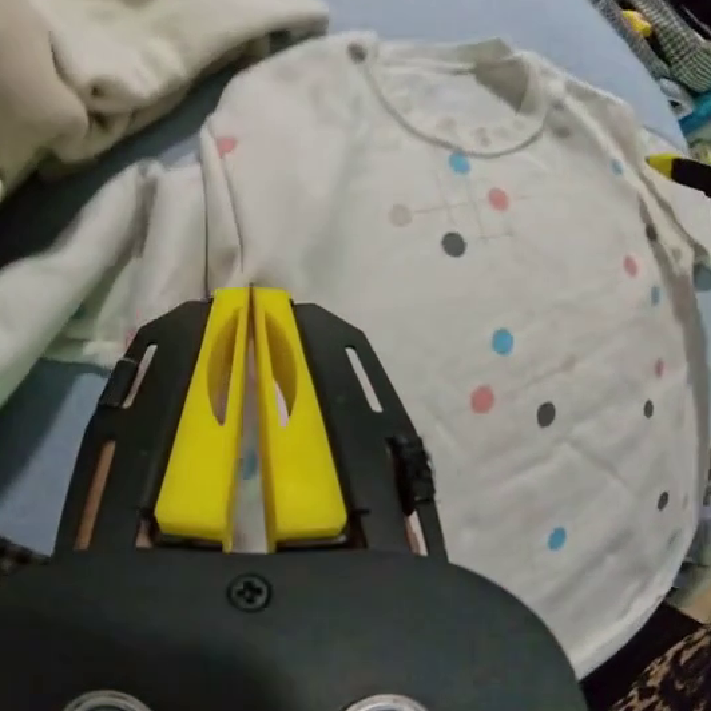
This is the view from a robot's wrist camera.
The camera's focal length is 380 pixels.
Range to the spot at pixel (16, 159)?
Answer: 116 mm
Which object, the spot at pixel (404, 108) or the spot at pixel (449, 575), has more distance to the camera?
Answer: The spot at pixel (404, 108)
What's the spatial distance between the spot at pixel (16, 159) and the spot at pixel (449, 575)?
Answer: 229 mm
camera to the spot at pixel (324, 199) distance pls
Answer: 239 mm
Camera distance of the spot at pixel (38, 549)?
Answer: 185 mm
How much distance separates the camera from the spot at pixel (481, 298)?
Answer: 279 mm
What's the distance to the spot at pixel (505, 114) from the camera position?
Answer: 315 mm
